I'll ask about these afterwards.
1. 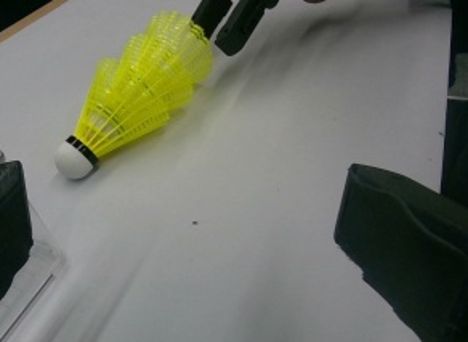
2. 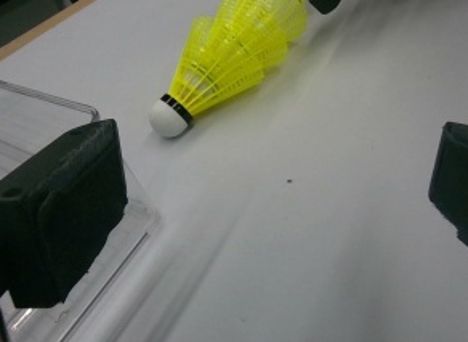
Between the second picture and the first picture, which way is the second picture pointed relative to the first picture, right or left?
left
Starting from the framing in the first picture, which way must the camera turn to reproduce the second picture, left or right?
left
